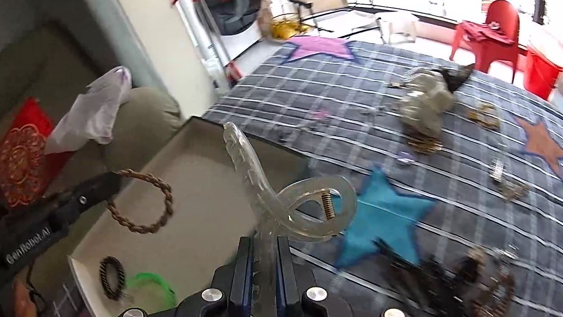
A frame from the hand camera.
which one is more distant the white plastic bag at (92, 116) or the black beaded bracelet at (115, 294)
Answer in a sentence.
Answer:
The white plastic bag, it's more distant.
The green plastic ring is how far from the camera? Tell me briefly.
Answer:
10.2 inches.
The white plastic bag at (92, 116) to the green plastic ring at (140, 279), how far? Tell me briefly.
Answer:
Around 20.1 inches.
